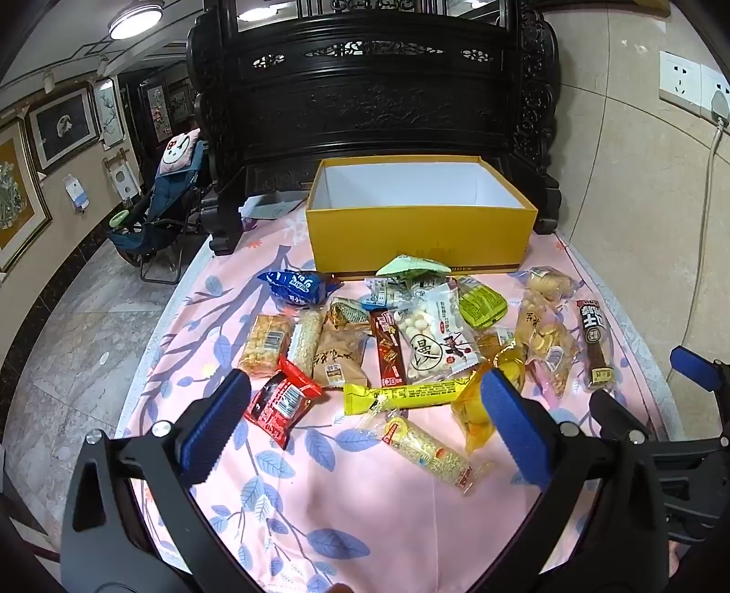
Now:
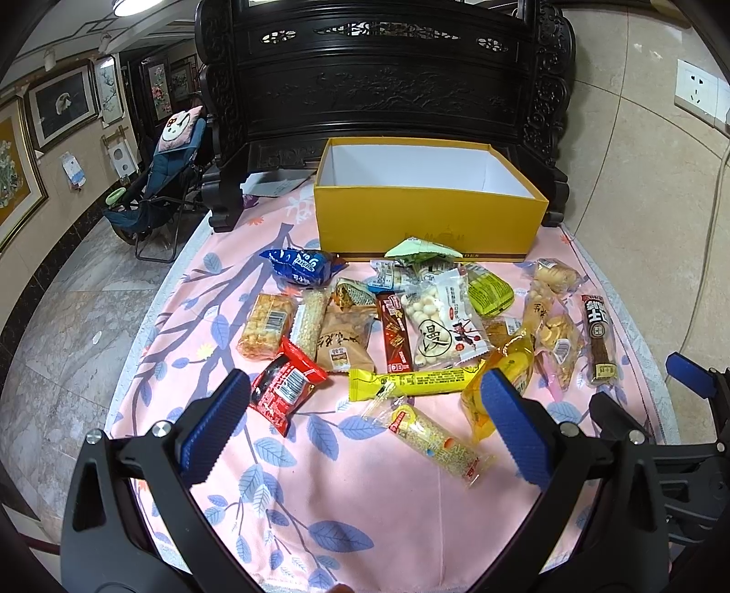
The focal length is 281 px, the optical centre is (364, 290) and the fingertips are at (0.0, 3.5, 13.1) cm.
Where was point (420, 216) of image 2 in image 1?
[412, 234]
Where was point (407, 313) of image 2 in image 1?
[400, 329]
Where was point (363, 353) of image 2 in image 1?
[357, 369]
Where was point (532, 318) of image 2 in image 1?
[524, 327]
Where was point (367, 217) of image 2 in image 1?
[358, 238]
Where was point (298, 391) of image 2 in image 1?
[295, 406]
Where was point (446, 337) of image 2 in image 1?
[437, 351]
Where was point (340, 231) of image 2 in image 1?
[333, 252]
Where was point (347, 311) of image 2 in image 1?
[342, 329]
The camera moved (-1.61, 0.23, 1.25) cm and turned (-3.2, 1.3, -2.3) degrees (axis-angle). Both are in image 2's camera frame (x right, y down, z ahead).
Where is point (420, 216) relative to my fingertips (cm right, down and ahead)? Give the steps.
In image 1: (412, 234)
Lens distortion: too large to triangulate
Depth ≈ 34.7 cm
Right of the camera ≈ 7.3 cm
Down from the camera ≈ -9.4 cm
Offset = (right, down, depth) - fingertips = (7.3, -9.4, 34.7) - (0.0, 3.5, 13.1) = (7.3, -12.9, 21.6) cm
Would closing now pinch that exact spot? no
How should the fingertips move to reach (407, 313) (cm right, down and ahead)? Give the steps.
In image 1: (400, 329)
Lens distortion: small
Without the rotation = (400, 329) rotated by (3.2, -1.3, 2.3) degrees = (392, 314)
Shift in x = 392 - 407 = -15 px
Pixels from centre = 392 - 364 = 28 px
Depth = (focal length × move right - pixels from centre × move ahead) / shift = (281 × (-1.61) - 28 × 1.25) / (-15) = (-452.41 - 35) / (-15) = -487.41 / (-15) = 32.5 cm
Right of the camera ≈ 5.1 cm
Down from the camera ≈ 2.8 cm
Offset = (right, down, depth) - fingertips = (5.1, 2.8, 32.5) - (0.0, 3.5, 13.1) = (5.1, -0.7, 19.4) cm
Would closing now pinch that exact spot? no
